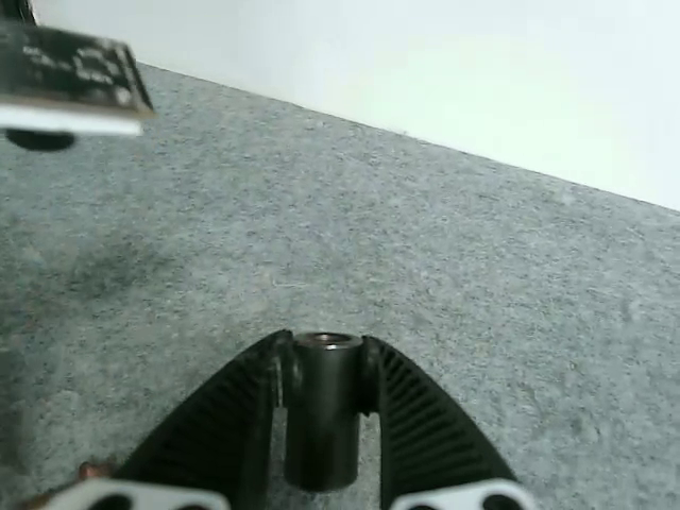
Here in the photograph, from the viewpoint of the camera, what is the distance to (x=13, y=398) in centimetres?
21.2

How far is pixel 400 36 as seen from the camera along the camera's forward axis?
41.3cm

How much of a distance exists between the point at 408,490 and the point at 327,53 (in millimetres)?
440

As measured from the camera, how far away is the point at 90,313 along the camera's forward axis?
0.254 metres

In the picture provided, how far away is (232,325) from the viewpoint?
0.835ft

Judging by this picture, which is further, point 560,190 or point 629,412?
point 560,190

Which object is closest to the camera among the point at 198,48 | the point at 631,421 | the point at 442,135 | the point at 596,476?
the point at 596,476

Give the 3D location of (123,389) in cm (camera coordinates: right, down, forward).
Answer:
(-10.4, 6.1, 22.0)

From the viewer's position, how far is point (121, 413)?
0.211 meters

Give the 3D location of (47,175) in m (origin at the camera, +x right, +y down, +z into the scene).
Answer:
(-0.226, -0.059, 0.356)

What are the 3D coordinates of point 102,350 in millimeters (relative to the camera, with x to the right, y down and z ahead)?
(-122, 46, 236)

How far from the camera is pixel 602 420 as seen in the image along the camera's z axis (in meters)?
0.228

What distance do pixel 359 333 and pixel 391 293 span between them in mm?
39

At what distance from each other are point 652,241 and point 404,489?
1.137 feet

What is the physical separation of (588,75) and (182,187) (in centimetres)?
31.8

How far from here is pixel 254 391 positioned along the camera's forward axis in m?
0.100

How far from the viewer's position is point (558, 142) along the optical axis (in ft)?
1.317

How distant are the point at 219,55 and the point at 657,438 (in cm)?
50.0

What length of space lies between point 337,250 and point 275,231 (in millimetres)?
45

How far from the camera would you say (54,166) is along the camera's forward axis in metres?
0.368

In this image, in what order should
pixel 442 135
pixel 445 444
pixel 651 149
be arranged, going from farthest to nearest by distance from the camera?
pixel 442 135, pixel 651 149, pixel 445 444

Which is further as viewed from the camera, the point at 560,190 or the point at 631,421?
the point at 560,190

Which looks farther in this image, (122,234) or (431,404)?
(122,234)
